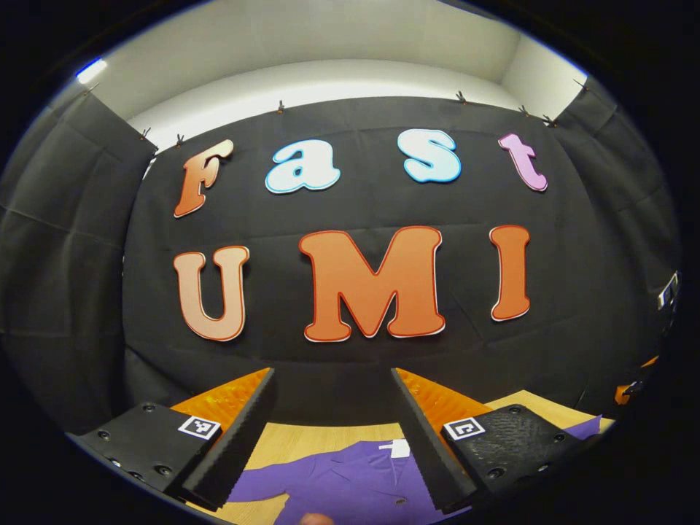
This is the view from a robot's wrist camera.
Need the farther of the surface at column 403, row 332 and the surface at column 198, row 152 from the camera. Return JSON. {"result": "surface at column 198, row 152"}
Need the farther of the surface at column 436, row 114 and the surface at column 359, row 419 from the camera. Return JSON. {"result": "surface at column 436, row 114"}
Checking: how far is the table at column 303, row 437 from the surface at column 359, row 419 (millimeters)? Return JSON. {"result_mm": 202}
